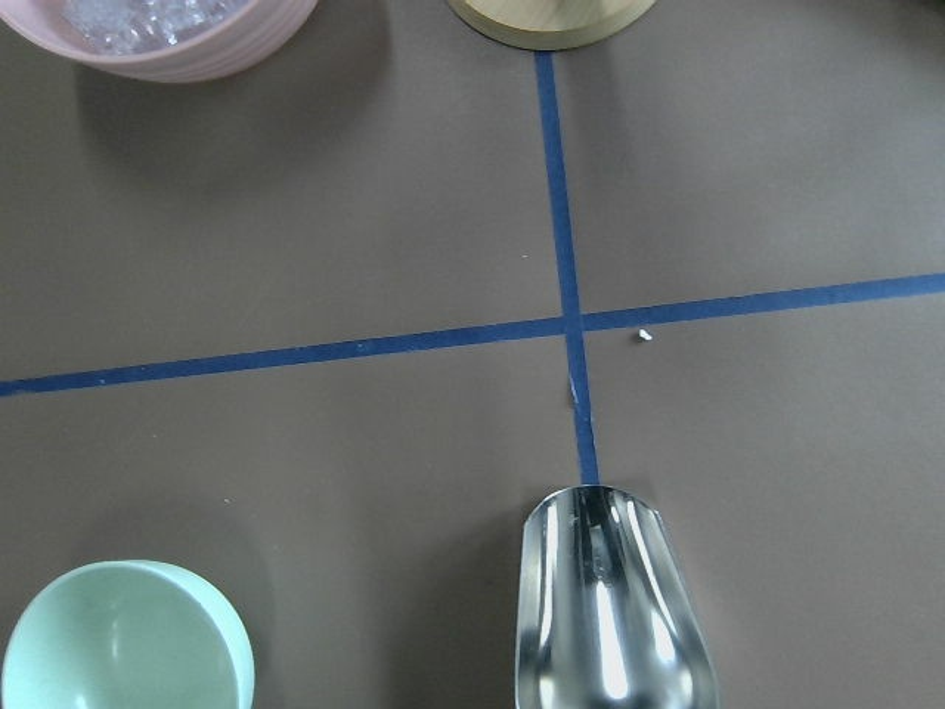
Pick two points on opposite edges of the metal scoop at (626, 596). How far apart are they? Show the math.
Actual span ≈ 8.5 cm
Edge pixels: (519, 596), (687, 596)
Span in pixels = 687 - 519 = 168 px
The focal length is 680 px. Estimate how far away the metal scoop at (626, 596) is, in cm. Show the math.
Distance = focal length × actual span / span in pixels = 680 × 8.5 / 168 = 34.4 cm
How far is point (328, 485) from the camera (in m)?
0.397
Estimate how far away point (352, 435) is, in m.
0.396
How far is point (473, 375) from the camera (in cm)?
38.8
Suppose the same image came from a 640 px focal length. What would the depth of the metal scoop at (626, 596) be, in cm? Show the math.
Distance = focal length × actual span / span in pixels = 640 × 8.5 / 168 = 32.4 cm
